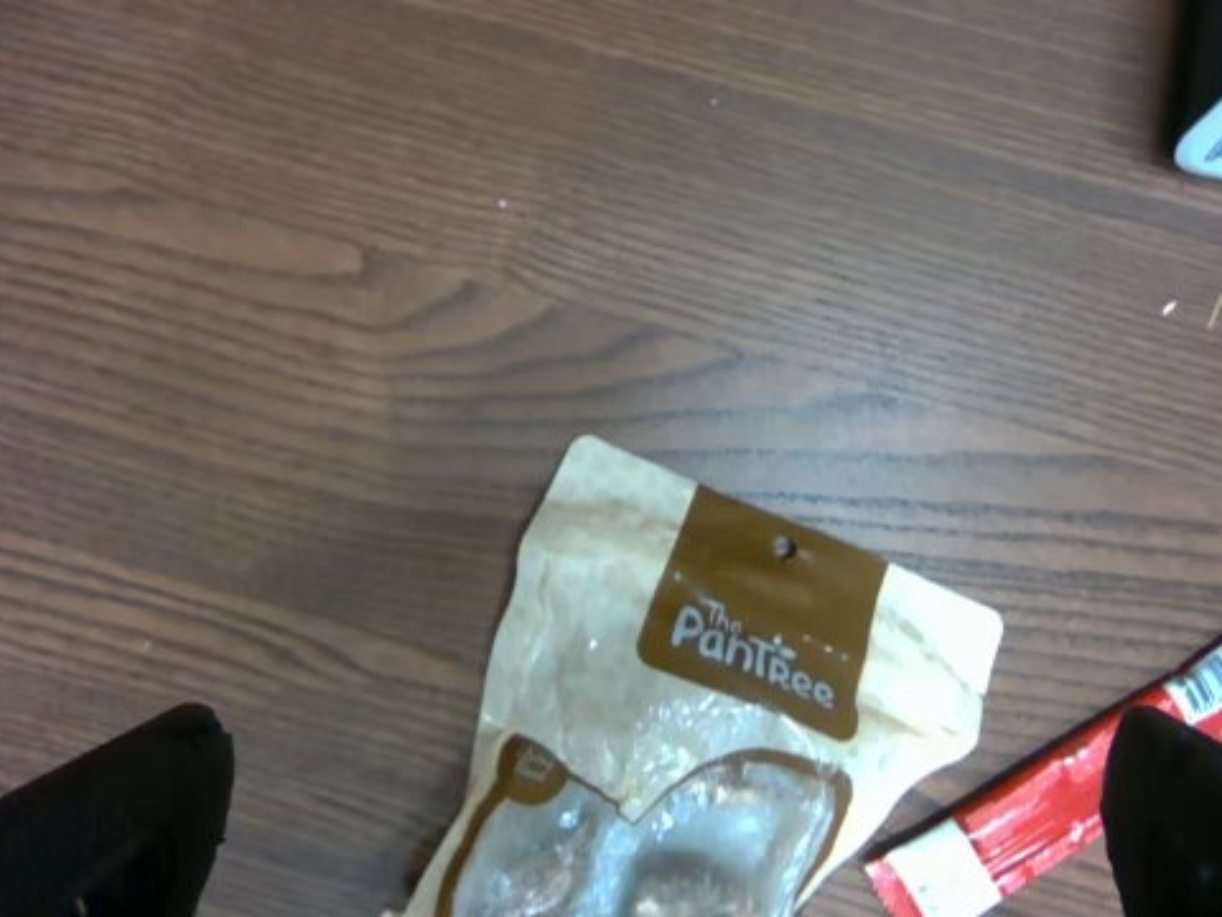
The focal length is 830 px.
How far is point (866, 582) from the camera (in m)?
0.275
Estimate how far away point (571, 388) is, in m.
0.282
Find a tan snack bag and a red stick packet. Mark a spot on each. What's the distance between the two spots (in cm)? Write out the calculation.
Tan snack bag: pixel (737, 678), depth ≈ 24.6 cm
Red stick packet: pixel (1024, 824), depth ≈ 26.7 cm
Difference across the image ≈ 11.0 cm
Depth difference = 26.7 - 24.6 = 2.1 cm
Total distance = √(difference across the image² + depth difference²) = √(11.0² + 2.1²) = 11.2 cm
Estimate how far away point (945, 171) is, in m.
0.293
